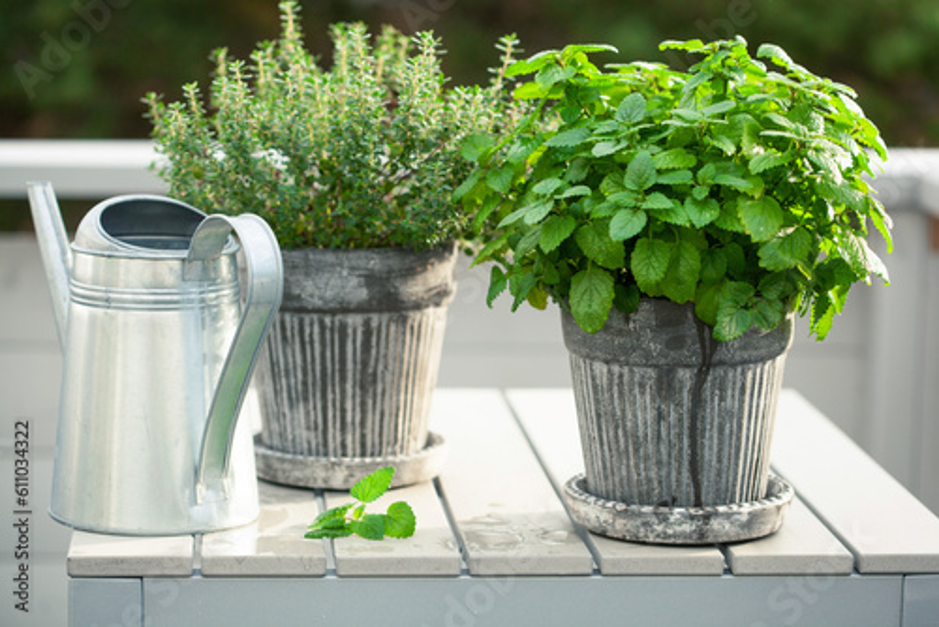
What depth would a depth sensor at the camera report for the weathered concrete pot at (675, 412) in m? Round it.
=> 1.2 meters
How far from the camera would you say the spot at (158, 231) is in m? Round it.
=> 1.3 meters
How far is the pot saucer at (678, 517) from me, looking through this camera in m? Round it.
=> 1.3 meters
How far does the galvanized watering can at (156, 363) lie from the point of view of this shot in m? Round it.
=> 1.3 meters
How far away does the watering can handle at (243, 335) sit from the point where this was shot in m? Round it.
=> 1.2 meters
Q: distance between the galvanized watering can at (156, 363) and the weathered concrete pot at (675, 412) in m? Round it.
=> 0.3 meters
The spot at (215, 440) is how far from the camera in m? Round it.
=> 1.2 meters
